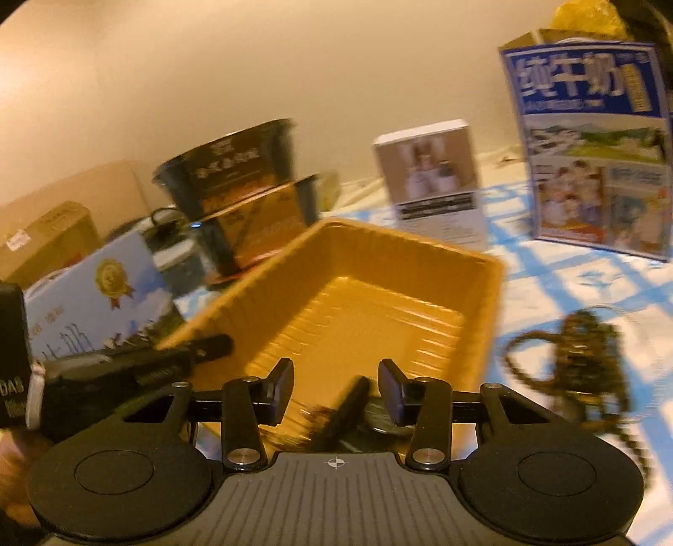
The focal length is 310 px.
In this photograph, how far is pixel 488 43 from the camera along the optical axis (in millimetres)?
820

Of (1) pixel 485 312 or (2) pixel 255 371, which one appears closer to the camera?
(1) pixel 485 312

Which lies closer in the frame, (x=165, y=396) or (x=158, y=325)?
(x=165, y=396)

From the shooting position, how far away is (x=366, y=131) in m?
1.089

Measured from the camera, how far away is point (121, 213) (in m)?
1.125

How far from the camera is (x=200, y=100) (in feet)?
3.446

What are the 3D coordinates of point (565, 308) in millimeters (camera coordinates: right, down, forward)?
(233, 19, 256)

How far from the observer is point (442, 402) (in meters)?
0.079

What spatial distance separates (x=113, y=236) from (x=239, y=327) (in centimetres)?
116.3

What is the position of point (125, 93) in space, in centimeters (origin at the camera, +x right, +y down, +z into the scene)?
(-99.3, -93.0, 101.0)

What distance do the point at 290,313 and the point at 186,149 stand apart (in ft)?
3.987

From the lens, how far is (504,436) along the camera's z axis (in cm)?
5.8

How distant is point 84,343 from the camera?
0.249m

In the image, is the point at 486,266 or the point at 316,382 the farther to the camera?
the point at 486,266

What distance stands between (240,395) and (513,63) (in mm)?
455

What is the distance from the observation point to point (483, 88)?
3.037 feet

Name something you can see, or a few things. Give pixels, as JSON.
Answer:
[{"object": "dark beaded bracelet", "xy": [585, 357]}]

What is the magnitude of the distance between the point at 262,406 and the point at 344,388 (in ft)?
0.578
